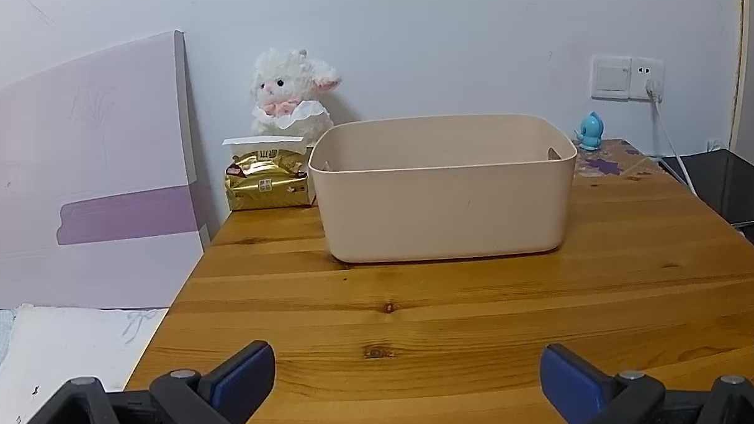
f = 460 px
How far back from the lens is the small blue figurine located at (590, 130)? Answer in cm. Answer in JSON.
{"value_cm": 81.8}
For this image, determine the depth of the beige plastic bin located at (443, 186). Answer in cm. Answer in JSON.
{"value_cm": 46.4}
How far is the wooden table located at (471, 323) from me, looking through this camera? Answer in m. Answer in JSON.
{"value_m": 0.429}
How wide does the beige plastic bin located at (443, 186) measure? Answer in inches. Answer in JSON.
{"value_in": 10.9}
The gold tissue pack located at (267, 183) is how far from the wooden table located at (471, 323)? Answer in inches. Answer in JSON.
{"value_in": 15.6}
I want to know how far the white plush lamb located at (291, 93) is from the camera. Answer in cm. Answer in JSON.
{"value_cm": 72.8}
